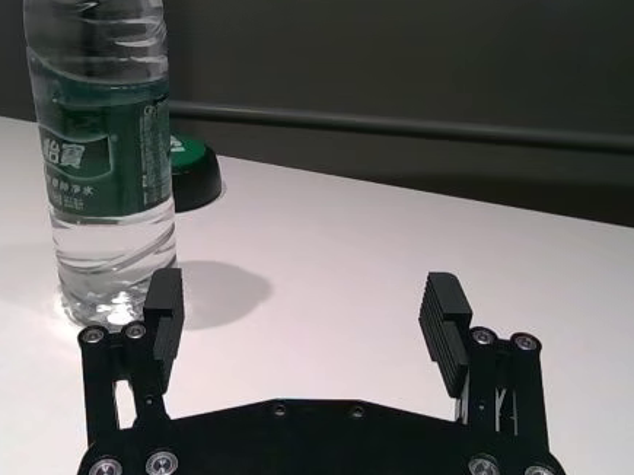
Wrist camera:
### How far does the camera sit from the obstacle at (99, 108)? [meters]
0.233 m, roughly.

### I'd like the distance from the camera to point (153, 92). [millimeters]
Depth: 245 mm.

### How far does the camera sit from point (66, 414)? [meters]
The depth is 0.240 m.

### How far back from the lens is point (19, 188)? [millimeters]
Somewhere near 424 mm.

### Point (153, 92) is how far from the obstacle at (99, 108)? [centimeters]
The distance is about 2.5 cm.

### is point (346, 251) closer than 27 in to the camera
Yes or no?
Yes.

